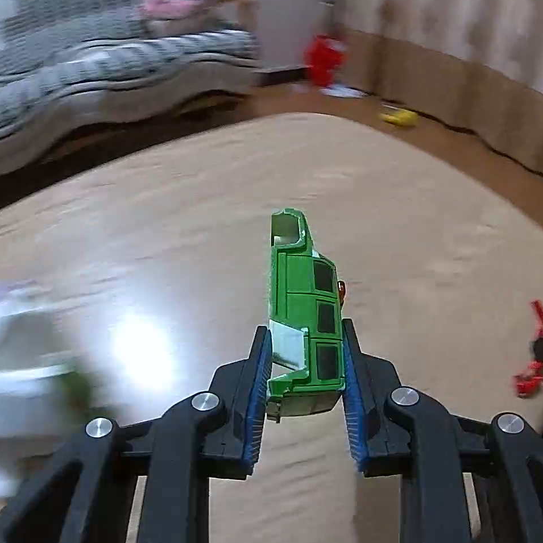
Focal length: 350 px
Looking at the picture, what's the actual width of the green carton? 23 millimeters
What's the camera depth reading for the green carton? 107 millimeters
